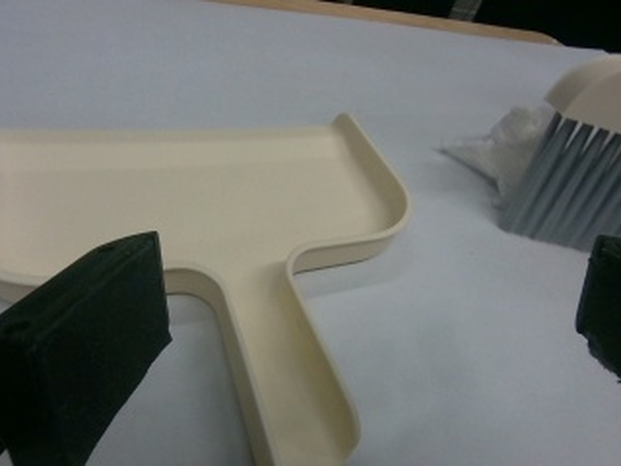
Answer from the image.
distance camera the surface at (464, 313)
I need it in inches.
Approximately 7.1 in.
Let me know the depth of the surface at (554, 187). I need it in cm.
Approximately 20.9 cm.
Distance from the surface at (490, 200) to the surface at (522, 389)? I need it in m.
Approximately 0.118 m.
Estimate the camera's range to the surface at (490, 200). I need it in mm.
Approximately 243 mm.
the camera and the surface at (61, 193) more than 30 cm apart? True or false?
False.
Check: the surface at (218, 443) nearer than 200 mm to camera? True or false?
True.
